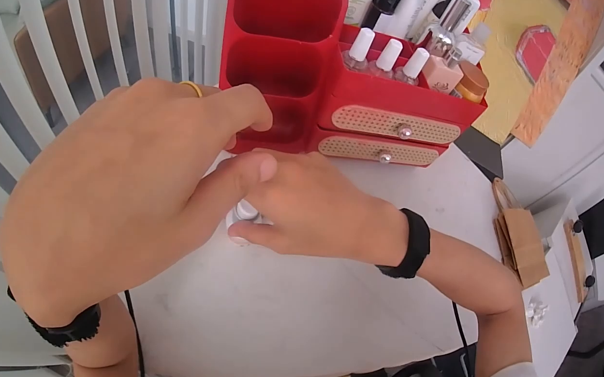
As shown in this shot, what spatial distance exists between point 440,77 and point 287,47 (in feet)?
0.609

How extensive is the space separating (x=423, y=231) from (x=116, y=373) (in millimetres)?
309

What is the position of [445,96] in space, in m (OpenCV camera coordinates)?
(0.177, -0.111, 0.323)

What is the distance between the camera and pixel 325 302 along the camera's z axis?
34.9cm

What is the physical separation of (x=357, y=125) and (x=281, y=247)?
194 millimetres

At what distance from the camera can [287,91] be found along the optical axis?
0.398 m

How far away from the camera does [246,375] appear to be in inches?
11.89

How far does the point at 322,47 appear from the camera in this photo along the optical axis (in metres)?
0.305

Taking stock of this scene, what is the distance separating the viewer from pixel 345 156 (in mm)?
421

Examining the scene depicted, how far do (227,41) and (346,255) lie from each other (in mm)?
249

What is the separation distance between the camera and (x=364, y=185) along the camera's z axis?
1.446 feet

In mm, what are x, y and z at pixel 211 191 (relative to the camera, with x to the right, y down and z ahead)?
(-39, 1, 124)

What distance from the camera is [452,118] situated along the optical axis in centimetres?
35.5

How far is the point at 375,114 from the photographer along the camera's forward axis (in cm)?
34.6

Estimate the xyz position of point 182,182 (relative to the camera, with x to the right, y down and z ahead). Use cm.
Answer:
(-4.1, -0.2, 9.8)

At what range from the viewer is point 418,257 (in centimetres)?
23.9

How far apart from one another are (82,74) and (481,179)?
2.614ft
